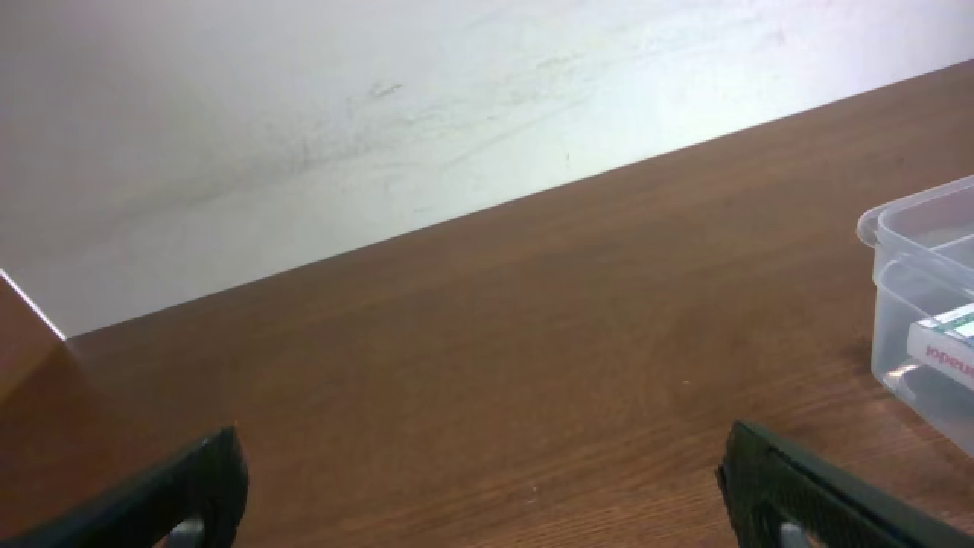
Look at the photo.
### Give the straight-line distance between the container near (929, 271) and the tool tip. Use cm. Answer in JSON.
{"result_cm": 22.8}

